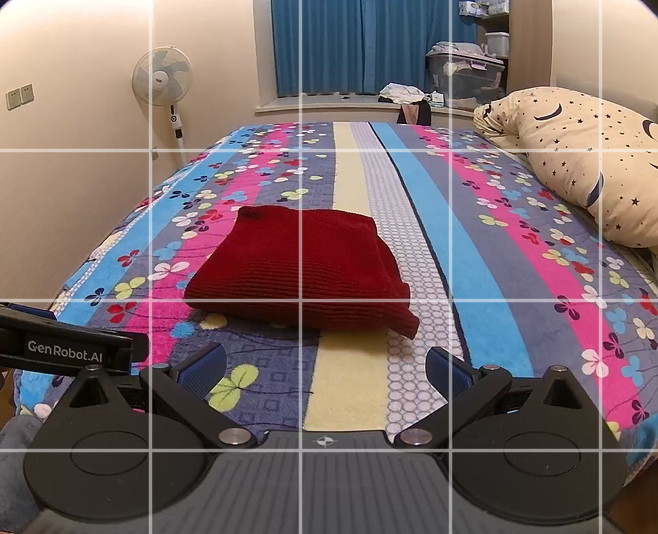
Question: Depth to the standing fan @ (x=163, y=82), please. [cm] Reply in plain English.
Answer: The estimated depth of the standing fan @ (x=163, y=82) from the camera is 153.3 cm.

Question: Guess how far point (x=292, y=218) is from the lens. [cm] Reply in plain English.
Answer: The depth of point (x=292, y=218) is 54.4 cm.

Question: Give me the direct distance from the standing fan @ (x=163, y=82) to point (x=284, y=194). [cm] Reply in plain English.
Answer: The 3D distance between the standing fan @ (x=163, y=82) and point (x=284, y=194) comes to 159.0 cm.

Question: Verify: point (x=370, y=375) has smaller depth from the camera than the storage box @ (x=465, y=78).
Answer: yes

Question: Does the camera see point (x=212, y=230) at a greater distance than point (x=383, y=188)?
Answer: no

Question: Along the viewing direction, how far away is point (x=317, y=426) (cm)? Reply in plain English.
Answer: In camera coordinates, point (x=317, y=426) has a depth of 32.4 cm.

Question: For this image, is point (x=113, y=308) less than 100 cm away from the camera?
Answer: yes

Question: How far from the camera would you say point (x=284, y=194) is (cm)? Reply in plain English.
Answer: The camera's distance to point (x=284, y=194) comes out to 82.8 cm.

